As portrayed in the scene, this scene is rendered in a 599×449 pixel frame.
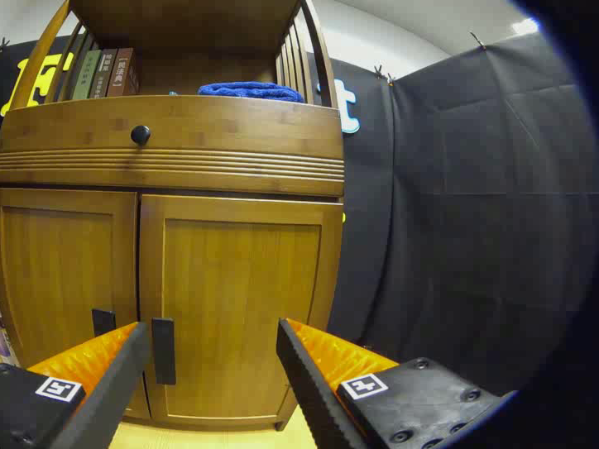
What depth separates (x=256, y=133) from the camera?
1.105ft

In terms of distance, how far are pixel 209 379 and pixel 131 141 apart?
0.426m

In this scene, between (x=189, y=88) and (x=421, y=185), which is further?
(x=421, y=185)

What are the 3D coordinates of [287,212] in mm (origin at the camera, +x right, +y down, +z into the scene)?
(-16, -17, 350)

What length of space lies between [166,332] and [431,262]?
986 mm

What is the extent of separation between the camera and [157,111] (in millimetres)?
287

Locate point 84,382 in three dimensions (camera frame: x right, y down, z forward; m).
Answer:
(-0.072, 0.074, 0.059)

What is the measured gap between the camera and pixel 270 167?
34.4 cm

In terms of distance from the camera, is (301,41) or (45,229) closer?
(45,229)

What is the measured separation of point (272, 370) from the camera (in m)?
0.375

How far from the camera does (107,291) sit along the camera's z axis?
28.2 cm

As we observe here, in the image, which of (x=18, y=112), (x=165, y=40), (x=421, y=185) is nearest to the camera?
(x=18, y=112)

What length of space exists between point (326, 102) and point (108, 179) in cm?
36.2

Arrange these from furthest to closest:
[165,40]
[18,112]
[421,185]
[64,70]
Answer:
[421,185]
[165,40]
[64,70]
[18,112]

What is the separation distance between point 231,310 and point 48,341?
1.069 feet

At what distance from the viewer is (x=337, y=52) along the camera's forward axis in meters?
1.095

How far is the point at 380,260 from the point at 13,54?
1.921m

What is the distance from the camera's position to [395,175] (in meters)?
1.185

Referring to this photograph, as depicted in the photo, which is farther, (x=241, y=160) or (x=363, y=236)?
(x=363, y=236)

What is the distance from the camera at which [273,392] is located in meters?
0.384

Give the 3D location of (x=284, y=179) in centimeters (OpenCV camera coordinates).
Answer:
(-1.9, -6.7, 35.2)

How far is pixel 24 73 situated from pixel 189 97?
1.133ft

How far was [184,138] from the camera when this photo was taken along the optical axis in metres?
0.302
